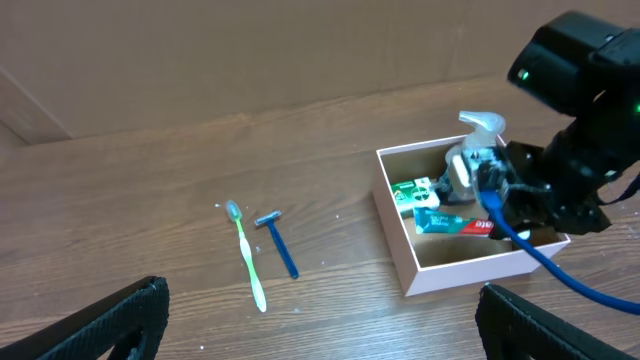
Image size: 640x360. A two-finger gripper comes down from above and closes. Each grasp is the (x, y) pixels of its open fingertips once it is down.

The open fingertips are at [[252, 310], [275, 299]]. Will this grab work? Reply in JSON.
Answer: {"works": false, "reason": "slips"}

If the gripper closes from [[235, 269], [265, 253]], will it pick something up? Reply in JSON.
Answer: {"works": true}

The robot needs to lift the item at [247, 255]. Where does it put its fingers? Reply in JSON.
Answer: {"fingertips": [[235, 254], [257, 245]]}

